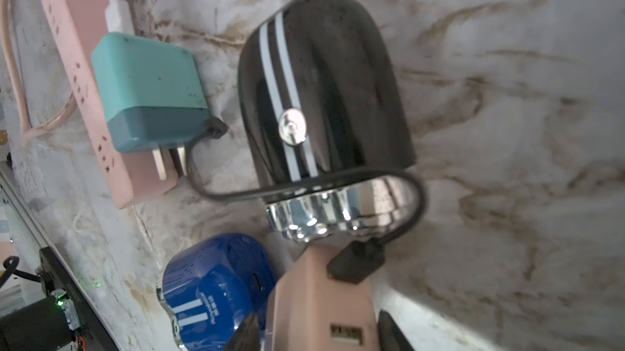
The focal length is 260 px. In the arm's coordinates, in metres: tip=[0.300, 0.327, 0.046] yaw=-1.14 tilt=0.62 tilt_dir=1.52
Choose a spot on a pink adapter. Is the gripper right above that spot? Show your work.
Pink adapter: at (322, 334)
Where the gripper would land: (318, 326)
Offset right in the image ≈ 0.012 m
Offset up in the image ≈ 0.013 m (measured in the arm's xy plane; from this camera angle, the point appears below the landing spot)
Image right, in the arm's axes = (cos(yaw), sin(yaw)) = (cos(-1.14), sin(-1.14)) = (0.418, -0.909)
Image up, in the arm's axes = (-sin(yaw), cos(yaw)) = (0.909, 0.418)
Move = offset right * image right + offset up * image up = 0.012 * (0.418, -0.909) + 0.013 * (0.909, 0.418) = (0.017, -0.005) m
New position = tip + move = (0.300, 0.327) + (0.017, -0.005) = (0.317, 0.322) m
Distance to move = sqrt(0.017^2 + (-0.005)^2) = 0.018 m
Lined up (within 0.02 m)? 0.018 < 0.02, so yes
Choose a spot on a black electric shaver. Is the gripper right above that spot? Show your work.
Black electric shaver: at (325, 97)
Where the gripper would land: (318, 326)
Offset right in the image ≈ 0.006 m
Offset up in the image ≈ 0.073 m
Image right, in the arm's axes = (cos(yaw), sin(yaw)) = (cos(-1.14), sin(-1.14)) = (0.418, -0.909)
Image up, in the arm's axes = (-sin(yaw), cos(yaw)) = (0.909, 0.418)
Move = offset right * image right + offset up * image up = 0.006 * (0.418, -0.909) + 0.073 * (0.909, 0.418) = (0.069, 0.025) m
New position = tip + move = (0.300, 0.327) + (0.069, 0.025) = (0.369, 0.352) m
Distance to move = sqrt(0.069^2 + 0.025^2) = 0.073 m
Lined up (within 0.02 m)? 0.073 >= 0.02, so no
